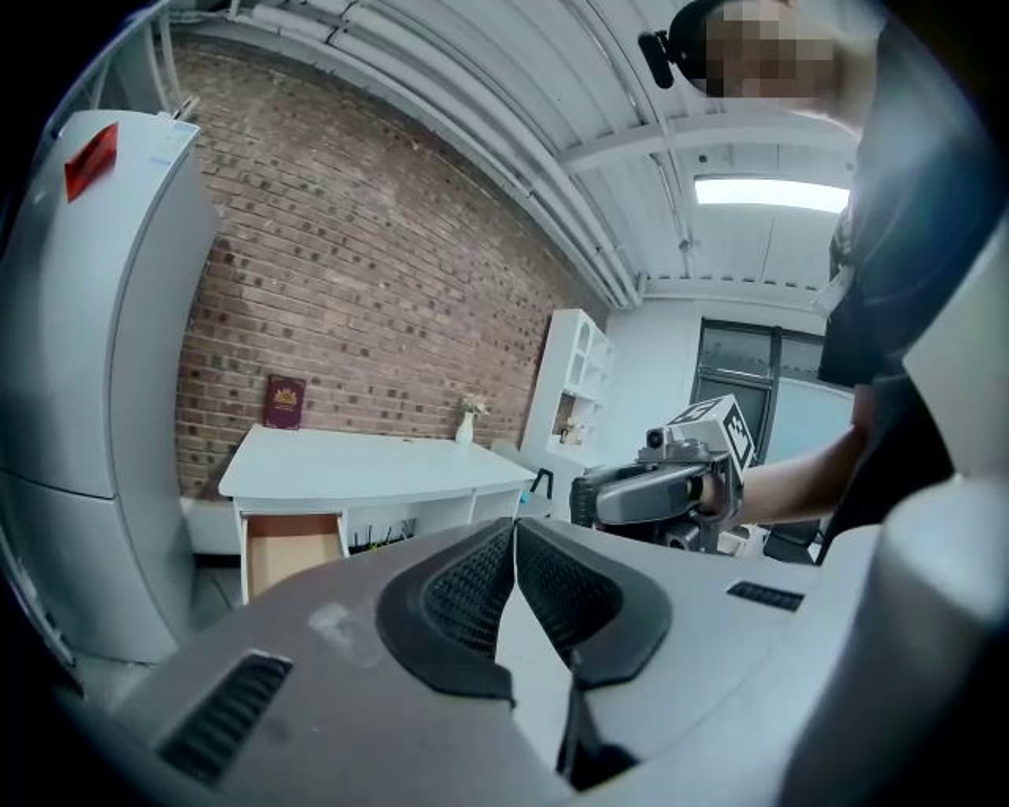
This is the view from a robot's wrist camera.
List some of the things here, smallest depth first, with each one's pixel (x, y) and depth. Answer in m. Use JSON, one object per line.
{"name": "white desk", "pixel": [377, 483], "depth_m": 0.683}
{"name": "white flower vase", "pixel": [464, 435], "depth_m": 1.436}
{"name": "white shelf unit", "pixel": [577, 361], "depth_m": 1.894}

